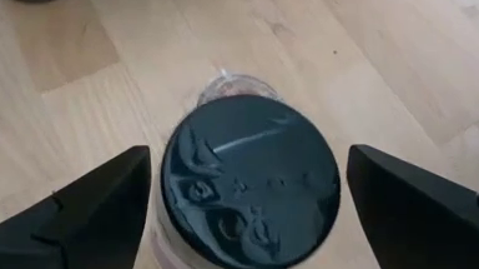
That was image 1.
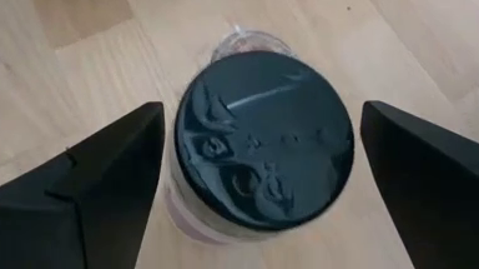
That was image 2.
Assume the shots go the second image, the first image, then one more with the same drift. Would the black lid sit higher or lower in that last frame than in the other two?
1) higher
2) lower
2
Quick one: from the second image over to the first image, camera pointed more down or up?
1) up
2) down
1
